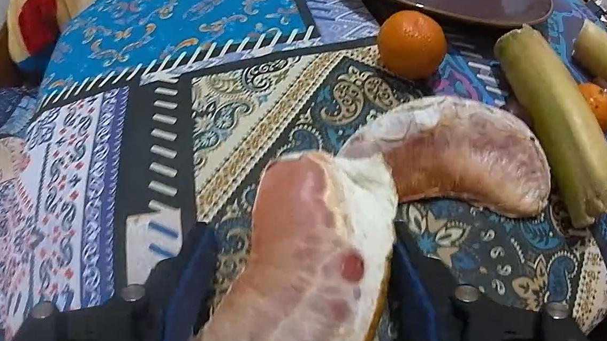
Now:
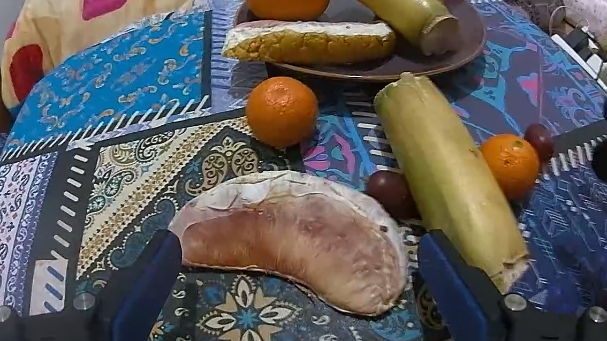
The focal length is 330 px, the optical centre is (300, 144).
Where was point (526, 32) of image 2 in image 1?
[569, 0]
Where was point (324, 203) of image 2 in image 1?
[485, 120]
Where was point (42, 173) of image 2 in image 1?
[110, 112]
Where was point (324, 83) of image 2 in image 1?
hidden
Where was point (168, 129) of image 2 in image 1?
[277, 58]
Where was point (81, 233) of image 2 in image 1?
[191, 175]
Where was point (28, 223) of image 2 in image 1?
[103, 172]
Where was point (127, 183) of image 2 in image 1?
[243, 114]
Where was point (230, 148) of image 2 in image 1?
[358, 77]
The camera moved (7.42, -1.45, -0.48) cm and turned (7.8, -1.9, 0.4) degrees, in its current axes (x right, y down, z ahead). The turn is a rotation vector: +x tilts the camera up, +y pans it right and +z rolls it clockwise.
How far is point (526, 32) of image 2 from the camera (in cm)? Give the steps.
Same point in image 1: (569, 0)
Lens distortion: too large to triangulate
Depth by eye: about 24.4 cm
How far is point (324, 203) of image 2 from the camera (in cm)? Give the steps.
Same point in image 1: (485, 120)
Lens distortion: too large to triangulate
Depth by eye: about 12.4 cm
